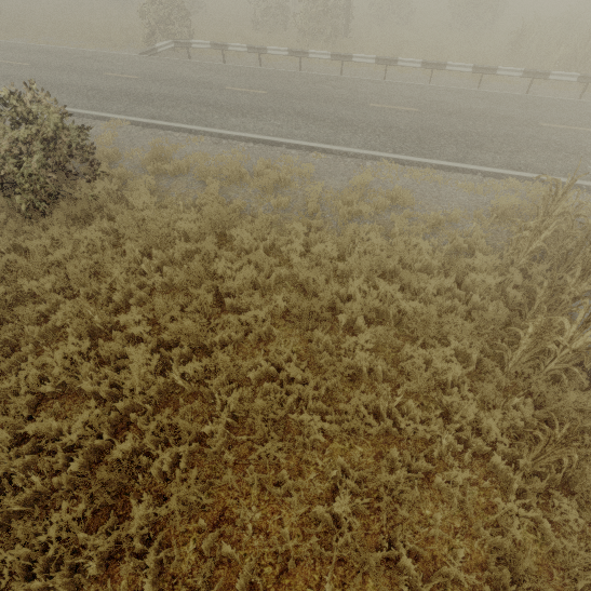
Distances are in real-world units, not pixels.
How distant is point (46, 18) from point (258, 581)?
3338cm

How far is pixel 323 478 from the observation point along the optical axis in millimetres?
4566

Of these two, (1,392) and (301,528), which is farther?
(1,392)

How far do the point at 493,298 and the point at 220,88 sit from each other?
13.2 m

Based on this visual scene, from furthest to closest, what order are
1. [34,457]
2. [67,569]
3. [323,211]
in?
[323,211] → [34,457] → [67,569]

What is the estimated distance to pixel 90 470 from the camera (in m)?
4.76

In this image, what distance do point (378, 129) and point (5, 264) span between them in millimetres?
10743

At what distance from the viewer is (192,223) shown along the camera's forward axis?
783cm

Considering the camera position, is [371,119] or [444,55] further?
[444,55]

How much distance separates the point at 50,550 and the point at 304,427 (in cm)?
311

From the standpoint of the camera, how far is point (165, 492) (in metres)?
4.50

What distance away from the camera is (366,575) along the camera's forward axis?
3.85 meters

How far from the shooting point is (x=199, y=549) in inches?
161

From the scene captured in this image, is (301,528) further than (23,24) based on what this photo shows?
No

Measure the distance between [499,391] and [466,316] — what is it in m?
1.56

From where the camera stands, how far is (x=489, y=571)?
150 inches

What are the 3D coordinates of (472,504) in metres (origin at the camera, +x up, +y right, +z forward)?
(-2.67, 2.27, 4.28)

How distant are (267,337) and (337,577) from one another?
351cm

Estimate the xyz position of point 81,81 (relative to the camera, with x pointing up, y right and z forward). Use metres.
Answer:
(8.84, -8.80, 14.89)

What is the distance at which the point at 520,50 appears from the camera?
57.4 ft

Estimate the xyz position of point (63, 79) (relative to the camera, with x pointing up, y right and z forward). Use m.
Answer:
(9.04, -9.67, 15.11)

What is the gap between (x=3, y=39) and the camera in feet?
69.3

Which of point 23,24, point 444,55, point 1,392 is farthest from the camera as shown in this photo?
point 23,24
